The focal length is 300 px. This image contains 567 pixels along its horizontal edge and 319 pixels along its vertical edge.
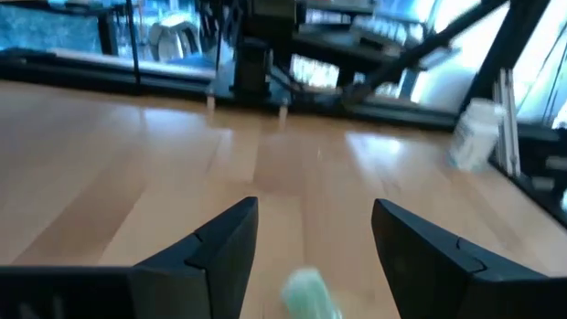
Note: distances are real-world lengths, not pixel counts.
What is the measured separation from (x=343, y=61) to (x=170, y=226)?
0.588 meters

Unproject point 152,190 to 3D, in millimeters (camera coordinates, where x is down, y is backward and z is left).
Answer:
(28, -264, 116)

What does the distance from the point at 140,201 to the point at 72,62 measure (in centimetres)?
35.1

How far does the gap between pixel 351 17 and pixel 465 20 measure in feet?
1.741

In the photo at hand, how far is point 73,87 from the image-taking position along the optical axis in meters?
0.427

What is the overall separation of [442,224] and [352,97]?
9.33 inches

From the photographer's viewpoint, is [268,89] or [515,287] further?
[268,89]

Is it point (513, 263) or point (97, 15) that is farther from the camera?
point (97, 15)

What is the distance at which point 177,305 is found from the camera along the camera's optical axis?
4.7 centimetres

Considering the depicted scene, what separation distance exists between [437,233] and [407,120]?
438 mm

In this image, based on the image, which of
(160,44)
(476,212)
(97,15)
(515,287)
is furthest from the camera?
(160,44)

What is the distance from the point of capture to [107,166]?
0.935ft

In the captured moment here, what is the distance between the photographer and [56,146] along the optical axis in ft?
0.988

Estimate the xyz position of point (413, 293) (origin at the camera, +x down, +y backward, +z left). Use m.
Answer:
(0.035, -0.075, -0.034)

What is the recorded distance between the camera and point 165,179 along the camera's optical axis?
28.1 cm

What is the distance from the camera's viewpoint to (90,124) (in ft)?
1.146

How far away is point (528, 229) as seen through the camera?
11.44 inches

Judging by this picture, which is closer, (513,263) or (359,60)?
(513,263)

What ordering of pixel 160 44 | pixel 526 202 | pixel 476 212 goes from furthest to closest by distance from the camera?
pixel 160 44
pixel 526 202
pixel 476 212

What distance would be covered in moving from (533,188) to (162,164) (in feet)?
1.449

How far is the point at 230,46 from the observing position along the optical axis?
418 millimetres

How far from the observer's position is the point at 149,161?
302 millimetres

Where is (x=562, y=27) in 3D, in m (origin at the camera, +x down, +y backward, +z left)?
(-1.114, -2.436, -2.363)
